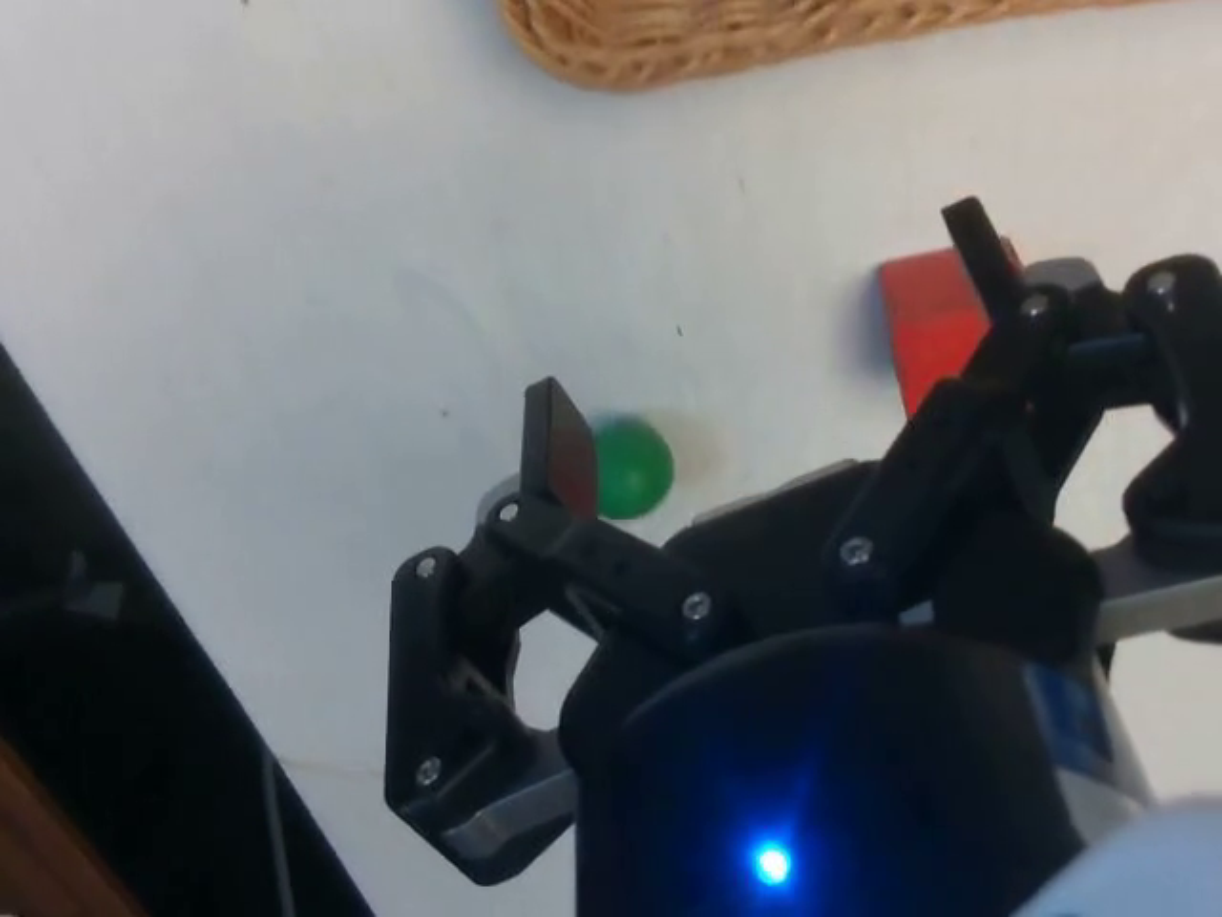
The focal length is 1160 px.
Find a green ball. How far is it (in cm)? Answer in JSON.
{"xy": [634, 467], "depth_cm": 48.5}
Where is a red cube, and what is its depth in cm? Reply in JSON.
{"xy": [932, 327], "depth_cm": 42.1}
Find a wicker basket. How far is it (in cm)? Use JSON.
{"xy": [764, 37], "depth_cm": 35.0}
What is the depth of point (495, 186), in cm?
44.8
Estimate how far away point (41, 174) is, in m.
0.457
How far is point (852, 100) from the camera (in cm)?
42.0
